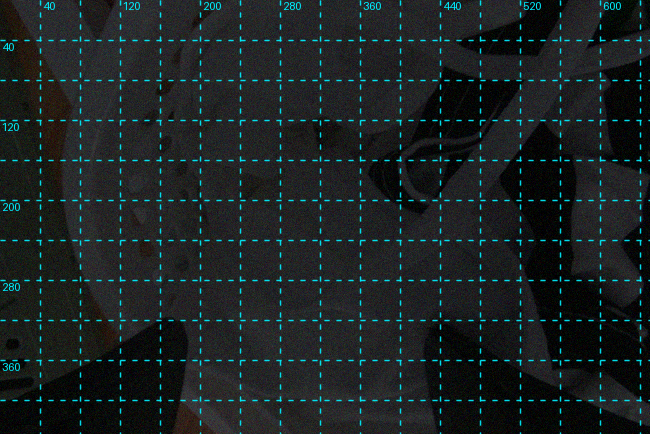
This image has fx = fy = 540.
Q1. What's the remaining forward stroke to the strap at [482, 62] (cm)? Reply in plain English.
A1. In the gripper's forward direction, the gap from the tips to the strap at [482, 62] measures 4.3 centimetres.

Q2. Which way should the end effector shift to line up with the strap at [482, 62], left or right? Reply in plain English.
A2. With respect to the fingers, the strap at [482, 62] is located on the right.

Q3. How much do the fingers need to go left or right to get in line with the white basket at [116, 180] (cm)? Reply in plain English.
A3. Relative to the jaws, the side-to-side position of the white basket at [116, 180] is 6.0 centimetres left.

